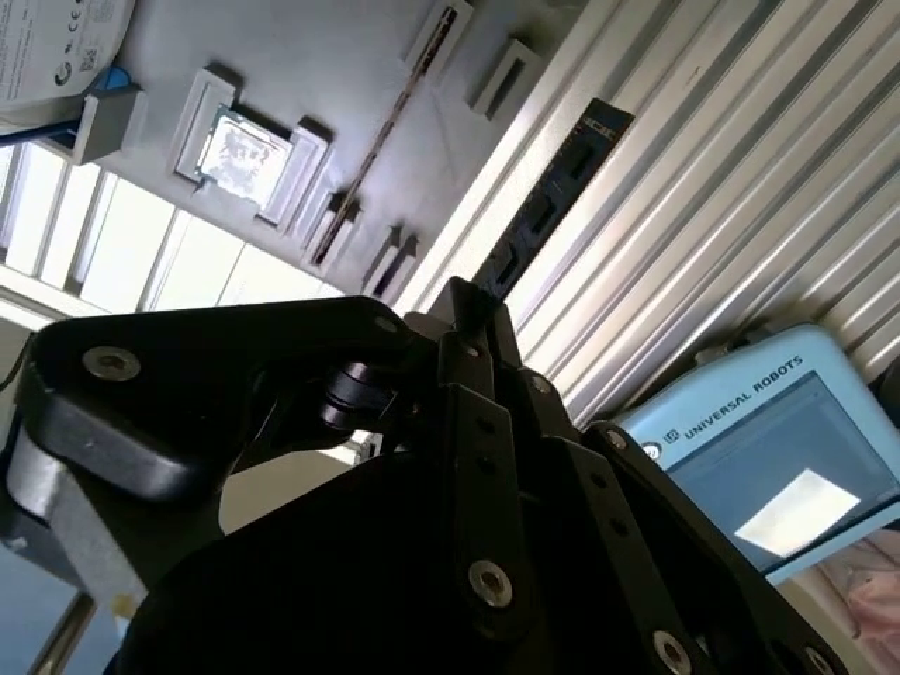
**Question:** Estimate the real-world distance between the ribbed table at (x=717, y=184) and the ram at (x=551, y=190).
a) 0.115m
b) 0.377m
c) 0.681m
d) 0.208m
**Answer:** d)

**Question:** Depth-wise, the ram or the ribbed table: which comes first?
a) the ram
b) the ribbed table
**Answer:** a)

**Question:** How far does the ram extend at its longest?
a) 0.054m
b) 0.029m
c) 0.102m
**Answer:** a)

